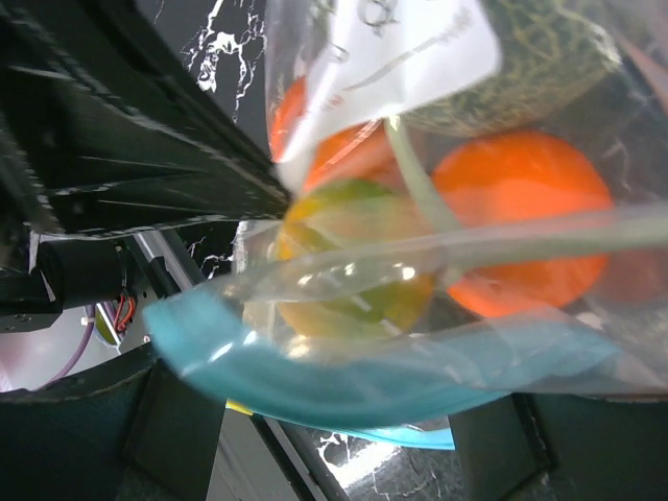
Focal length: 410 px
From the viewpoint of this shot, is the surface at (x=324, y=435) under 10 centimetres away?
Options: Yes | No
No
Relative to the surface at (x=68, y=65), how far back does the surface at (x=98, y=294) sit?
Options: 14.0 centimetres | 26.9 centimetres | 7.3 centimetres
26.9 centimetres
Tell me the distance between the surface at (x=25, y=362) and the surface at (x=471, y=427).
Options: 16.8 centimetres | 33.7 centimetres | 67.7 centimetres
67.7 centimetres
